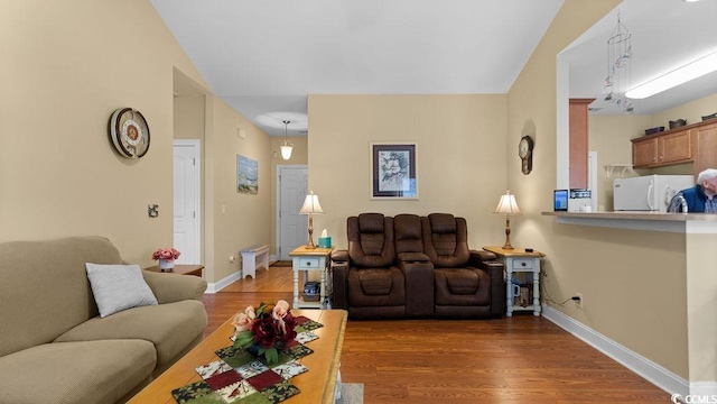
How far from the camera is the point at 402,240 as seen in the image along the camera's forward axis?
388cm

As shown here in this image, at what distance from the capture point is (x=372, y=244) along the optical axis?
383 centimetres

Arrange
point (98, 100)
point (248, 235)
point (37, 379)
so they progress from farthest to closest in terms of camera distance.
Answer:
point (248, 235), point (98, 100), point (37, 379)

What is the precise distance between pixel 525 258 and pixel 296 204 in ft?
14.7

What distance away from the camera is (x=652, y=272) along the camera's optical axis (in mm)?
2172

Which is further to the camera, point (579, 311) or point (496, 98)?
point (496, 98)

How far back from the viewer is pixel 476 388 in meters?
2.10

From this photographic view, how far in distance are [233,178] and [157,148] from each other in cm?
169

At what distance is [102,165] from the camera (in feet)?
8.49

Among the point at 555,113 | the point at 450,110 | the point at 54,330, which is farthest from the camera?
the point at 450,110

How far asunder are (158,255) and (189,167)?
1859mm

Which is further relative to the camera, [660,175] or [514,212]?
[660,175]

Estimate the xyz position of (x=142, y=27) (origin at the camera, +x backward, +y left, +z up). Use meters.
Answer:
(-3.03, 2.03, 1.64)

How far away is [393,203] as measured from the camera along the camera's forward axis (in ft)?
14.2

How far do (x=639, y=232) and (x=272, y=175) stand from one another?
19.2ft

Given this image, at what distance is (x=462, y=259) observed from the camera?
148 inches

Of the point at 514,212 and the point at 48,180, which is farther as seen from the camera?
the point at 514,212

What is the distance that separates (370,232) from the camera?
3.87 metres

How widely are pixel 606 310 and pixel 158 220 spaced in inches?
164

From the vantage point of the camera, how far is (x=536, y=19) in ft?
10.8

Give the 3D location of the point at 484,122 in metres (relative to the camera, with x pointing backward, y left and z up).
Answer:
(-4.32, -1.69, 1.06)

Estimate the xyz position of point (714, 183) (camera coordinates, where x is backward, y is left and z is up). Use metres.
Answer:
(-2.15, -2.37, 0.12)

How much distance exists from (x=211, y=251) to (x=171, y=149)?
1472mm
